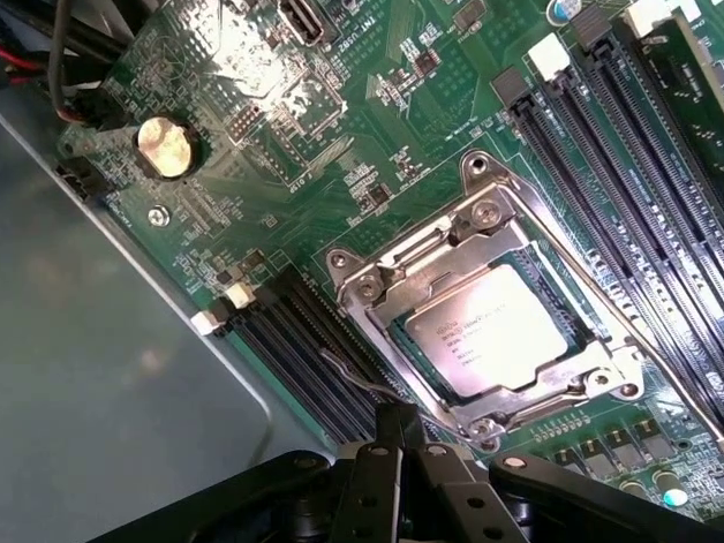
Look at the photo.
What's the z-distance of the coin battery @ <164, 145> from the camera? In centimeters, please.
Roughly 15.3 centimeters.

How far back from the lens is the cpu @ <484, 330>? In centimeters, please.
Somewhere near 15.2 centimeters.

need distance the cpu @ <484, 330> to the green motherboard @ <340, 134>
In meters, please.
It comes to 0.080 meters.

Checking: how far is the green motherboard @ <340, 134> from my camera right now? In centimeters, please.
Approximately 14.4 centimeters.

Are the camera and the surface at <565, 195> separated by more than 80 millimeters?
yes

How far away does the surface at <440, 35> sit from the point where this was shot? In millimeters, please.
126 millimeters from the camera.

